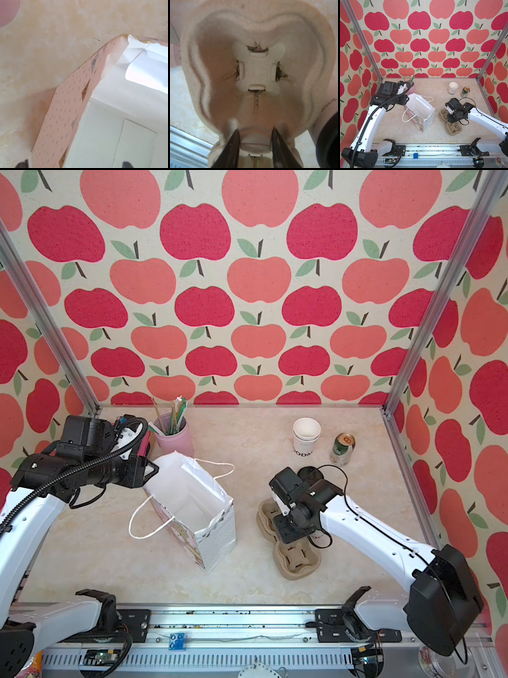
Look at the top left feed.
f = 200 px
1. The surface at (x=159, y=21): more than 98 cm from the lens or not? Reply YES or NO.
NO
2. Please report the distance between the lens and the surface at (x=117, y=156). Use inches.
The depth is 15.0 in.
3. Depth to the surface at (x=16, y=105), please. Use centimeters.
Somewhere near 34.7 cm.
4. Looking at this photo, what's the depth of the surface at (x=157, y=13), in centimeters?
Maybe 44.2 cm.
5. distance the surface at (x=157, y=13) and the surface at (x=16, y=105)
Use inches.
Approximately 13.6 in.
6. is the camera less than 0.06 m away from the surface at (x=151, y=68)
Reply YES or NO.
NO
